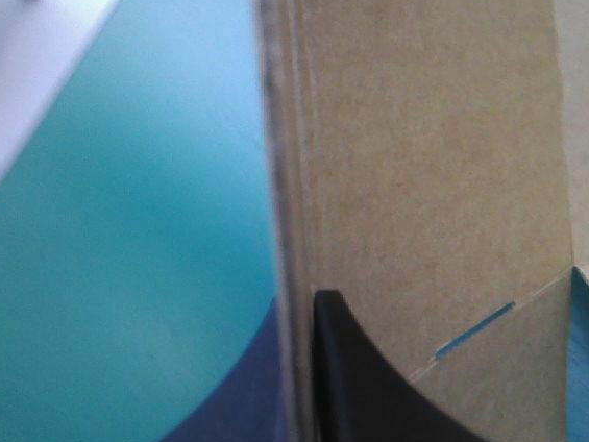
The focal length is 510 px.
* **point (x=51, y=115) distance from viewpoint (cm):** 49.6
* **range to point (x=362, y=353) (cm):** 8.9
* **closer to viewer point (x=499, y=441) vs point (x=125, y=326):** point (x=499, y=441)
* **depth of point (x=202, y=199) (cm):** 42.5
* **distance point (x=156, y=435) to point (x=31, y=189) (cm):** 25.2
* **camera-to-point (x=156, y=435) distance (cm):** 40.8
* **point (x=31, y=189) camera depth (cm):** 48.9
